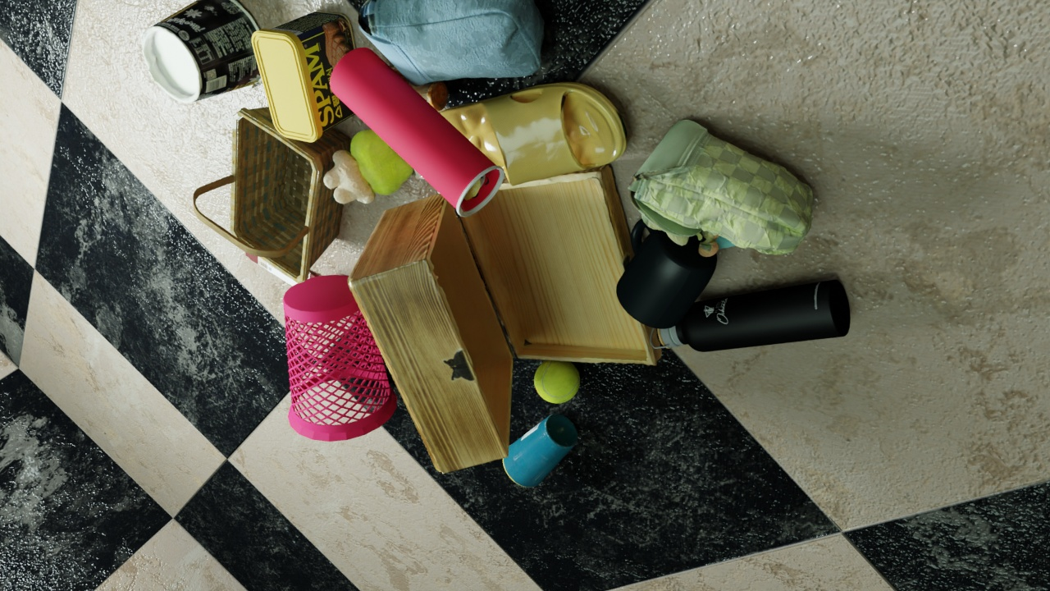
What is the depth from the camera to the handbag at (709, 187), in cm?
77.4
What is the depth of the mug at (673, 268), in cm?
85.8
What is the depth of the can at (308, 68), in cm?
95.6
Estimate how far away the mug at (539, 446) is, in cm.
117.6
